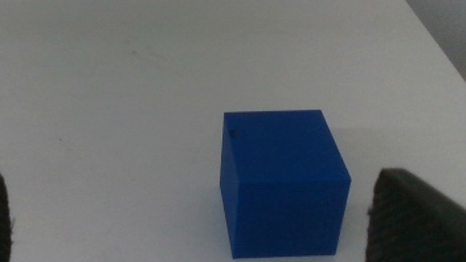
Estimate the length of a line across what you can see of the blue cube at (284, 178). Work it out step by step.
True size ~ 6.7 cm
Edge pixels: (283, 111), (287, 256)
Apparent size = sqrt((287 - 283)**2 + (256 - 111)**2) = 145 px
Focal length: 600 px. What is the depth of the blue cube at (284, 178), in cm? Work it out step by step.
Depth = focal length * true size / apparent size = 600 * 6.7 / 145 = 27.7 cm
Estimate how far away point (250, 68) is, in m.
0.426
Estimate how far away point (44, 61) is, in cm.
43.7
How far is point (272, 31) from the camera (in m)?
0.471
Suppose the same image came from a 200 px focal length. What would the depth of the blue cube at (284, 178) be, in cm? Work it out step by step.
Depth = focal length * true size / apparent size = 200 * 6.7 / 145 = 9.2 cm
